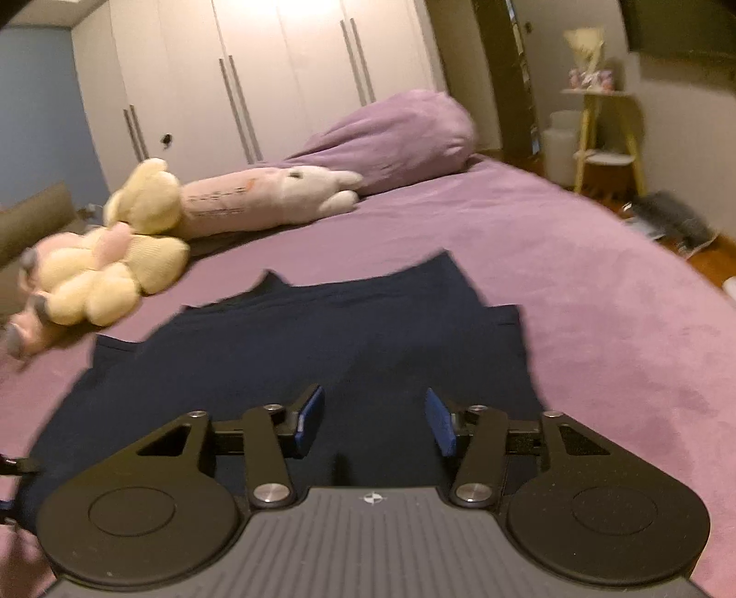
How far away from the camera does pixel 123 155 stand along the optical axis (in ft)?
6.01

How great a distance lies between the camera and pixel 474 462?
66 mm

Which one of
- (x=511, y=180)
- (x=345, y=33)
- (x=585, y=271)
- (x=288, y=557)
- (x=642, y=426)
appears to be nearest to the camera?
(x=288, y=557)

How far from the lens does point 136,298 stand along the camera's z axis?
2.182ft

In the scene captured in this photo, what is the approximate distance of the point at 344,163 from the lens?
0.83 m

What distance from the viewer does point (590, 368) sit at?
246mm

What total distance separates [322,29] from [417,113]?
1522 mm

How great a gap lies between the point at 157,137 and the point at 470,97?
2.96m

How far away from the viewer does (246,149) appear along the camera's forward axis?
1.98 meters

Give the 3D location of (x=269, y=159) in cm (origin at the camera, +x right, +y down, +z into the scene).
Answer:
(-67.3, -98.5, 203.2)

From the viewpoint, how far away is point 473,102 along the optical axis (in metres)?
3.03

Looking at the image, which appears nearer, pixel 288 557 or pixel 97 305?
pixel 288 557

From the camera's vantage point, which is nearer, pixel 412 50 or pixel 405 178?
pixel 405 178

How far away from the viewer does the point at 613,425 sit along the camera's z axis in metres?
0.20

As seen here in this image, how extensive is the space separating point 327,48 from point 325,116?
46.6 cm

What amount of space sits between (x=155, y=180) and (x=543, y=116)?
294.2 cm

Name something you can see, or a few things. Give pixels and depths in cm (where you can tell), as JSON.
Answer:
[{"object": "yellow stool", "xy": [607, 138], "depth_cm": 160.3}, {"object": "yellow plush toy", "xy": [115, 272], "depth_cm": 66.9}, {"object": "garment", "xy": [322, 340]}, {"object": "bed", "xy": [574, 284], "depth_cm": 34.3}, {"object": "bundled purple duvet", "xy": [396, 138], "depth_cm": 80.8}, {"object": "long pink plush", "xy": [262, 198], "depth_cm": 73.4}]

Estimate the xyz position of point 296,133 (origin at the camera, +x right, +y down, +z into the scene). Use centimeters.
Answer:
(-48.6, -112.4, 195.6)
